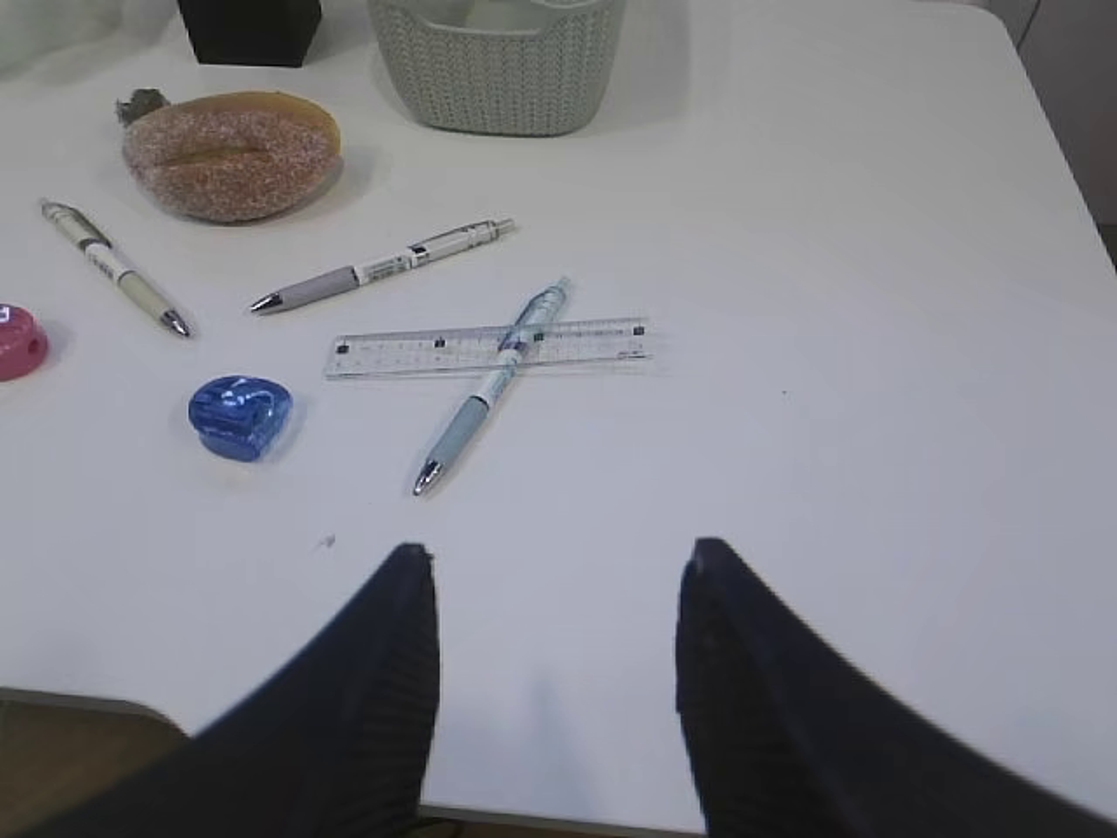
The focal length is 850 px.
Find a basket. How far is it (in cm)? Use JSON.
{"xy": [517, 68], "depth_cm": 49.6}
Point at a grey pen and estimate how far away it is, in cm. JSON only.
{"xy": [459, 240], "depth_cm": 47.3}
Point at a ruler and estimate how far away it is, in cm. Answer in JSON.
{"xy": [580, 341], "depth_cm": 42.8}
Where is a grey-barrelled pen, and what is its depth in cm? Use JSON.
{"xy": [63, 217], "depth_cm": 47.8}
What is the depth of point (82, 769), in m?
0.32
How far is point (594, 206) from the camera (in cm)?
50.4
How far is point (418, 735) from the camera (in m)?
0.10
